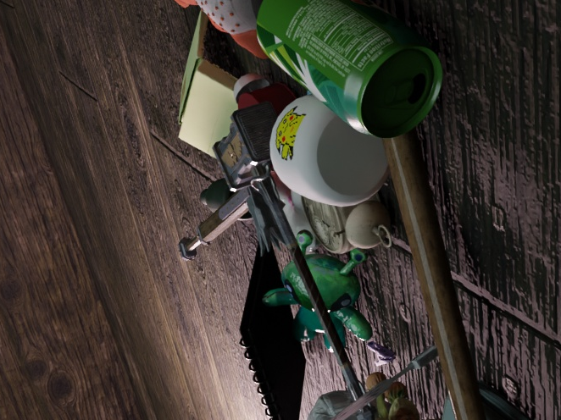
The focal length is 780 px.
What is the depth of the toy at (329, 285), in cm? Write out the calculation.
Edge pixels: (305, 230), (305, 339)
Physical span ≈ 12.1 cm
Span in the image = 339 - 230 = 109 px
Depth = focal length * physical span / span in the image = 780 * 12.1 / 109 = 86.6 cm
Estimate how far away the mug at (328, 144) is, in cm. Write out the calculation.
Edge pixels: (273, 124), (378, 191)
Physical span ≈ 10.5 cm
Span in the image = sqrt((378 - 273)^2 + (191 - 124)^2) = 125 px
Depth = focal length * physical span / span in the image = 780 * 10.5 / 125 = 65.5 cm
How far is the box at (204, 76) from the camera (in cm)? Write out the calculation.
Edge pixels: (204, 13), (187, 144)
Physical span ≈ 16.3 cm
Span in the image = sqrt((204 - 187)^2 + (144 - 13)^2) = 132 px
Depth = focal length * physical span / span in the image = 780 * 16.3 / 132 = 96.3 cm
